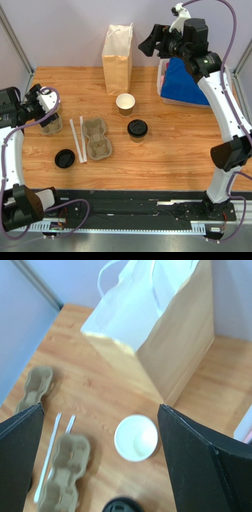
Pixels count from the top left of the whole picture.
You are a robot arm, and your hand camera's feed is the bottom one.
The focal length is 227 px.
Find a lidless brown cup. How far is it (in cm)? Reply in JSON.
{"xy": [136, 437], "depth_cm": 44.8}
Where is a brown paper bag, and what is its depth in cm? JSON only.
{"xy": [163, 328], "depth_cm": 32.6}
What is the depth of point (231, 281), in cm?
38.6
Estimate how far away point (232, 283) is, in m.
0.388
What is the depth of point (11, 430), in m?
0.101
